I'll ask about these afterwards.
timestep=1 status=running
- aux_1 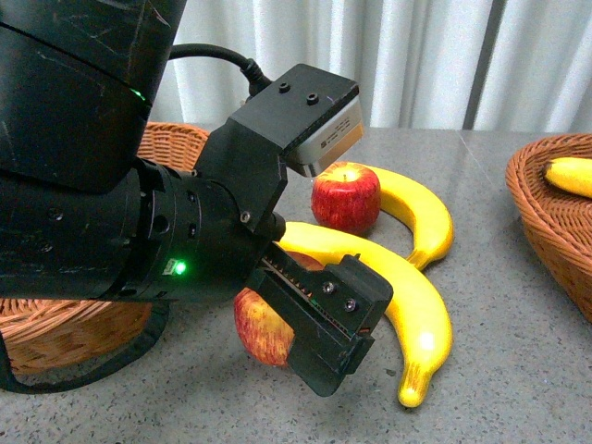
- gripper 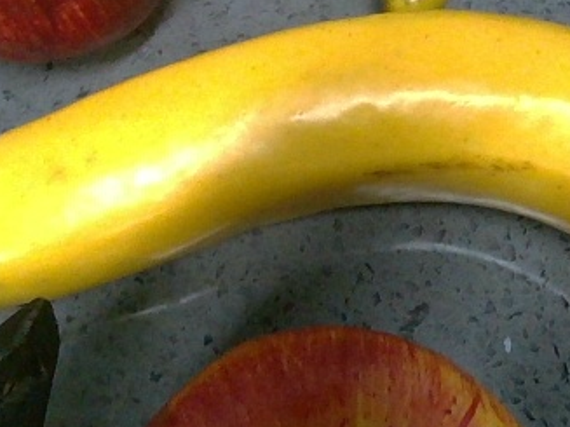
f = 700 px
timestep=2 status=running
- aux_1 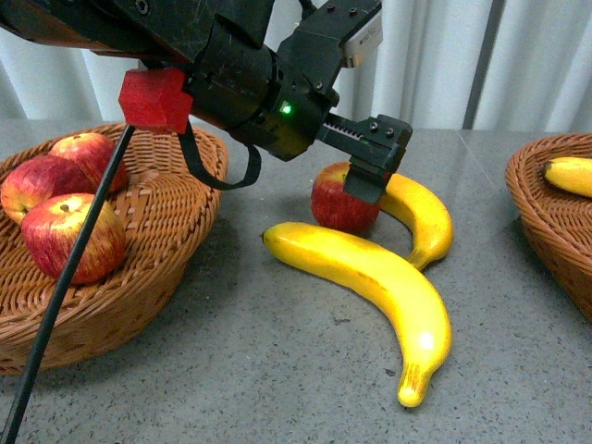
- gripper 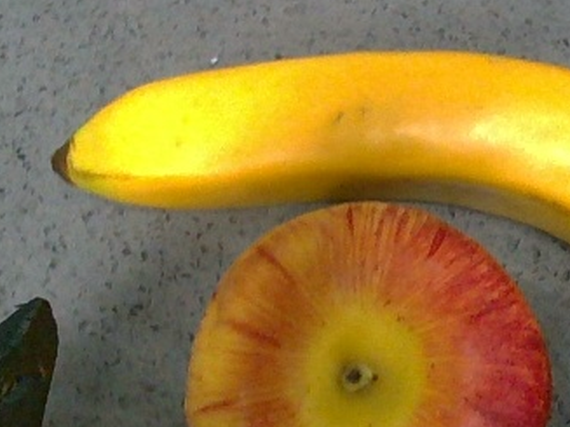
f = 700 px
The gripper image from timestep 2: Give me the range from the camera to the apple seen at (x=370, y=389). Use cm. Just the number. 11.3
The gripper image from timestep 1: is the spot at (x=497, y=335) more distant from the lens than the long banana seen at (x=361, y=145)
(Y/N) Y
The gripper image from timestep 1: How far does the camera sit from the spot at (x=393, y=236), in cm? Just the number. 16.3
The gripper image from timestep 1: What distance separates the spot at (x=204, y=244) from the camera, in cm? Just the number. 14.4
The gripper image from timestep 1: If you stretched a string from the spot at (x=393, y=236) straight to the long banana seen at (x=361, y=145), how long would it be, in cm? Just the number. 3.6
